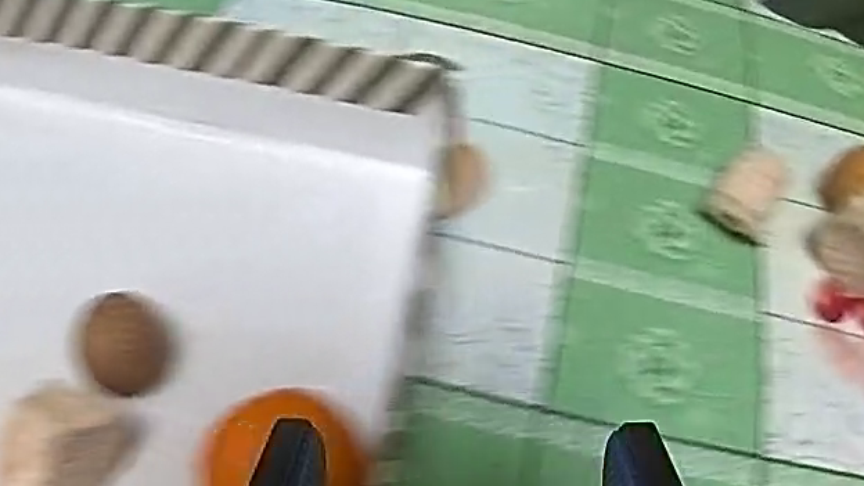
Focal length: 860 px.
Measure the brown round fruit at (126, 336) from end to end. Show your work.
Real span ≈ 2.4 cm
Opposite edges: (126, 292), (126, 398)
Span in pixels = 398 − 292 = 106 px
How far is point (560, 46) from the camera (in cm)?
29.9
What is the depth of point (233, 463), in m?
0.154
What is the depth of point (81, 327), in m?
0.177
